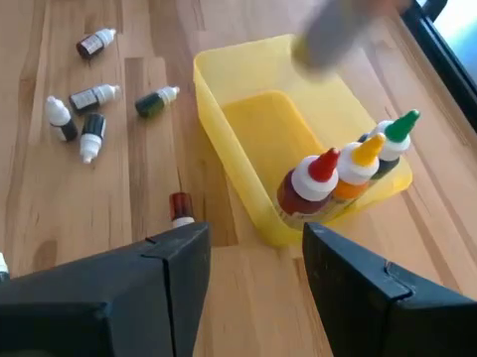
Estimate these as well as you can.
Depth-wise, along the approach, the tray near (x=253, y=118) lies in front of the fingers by 25.0 centimetres.
